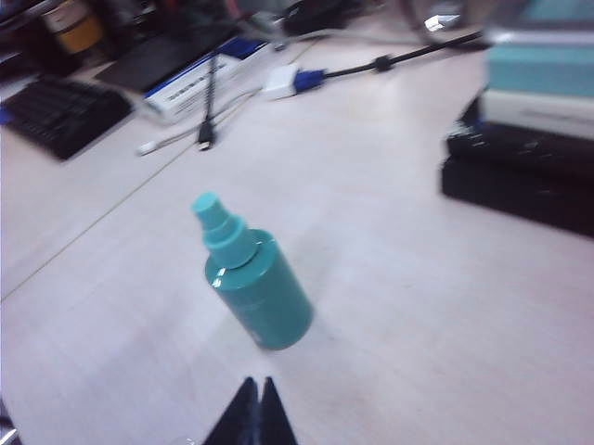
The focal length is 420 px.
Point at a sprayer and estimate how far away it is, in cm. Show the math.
Position in the image: (252, 288)
Edges: (217, 293), (277, 245)
Span in the image = √((277 - 217)² + (293 - 245)²) = 77 px
Actual span ≈ 4.4 cm
Distance = focal length · actual span / span in the image = 420 · 4.4 / 77 = 24.0 cm
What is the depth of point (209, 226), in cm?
22.3
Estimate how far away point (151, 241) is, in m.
0.413
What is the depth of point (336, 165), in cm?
40.2
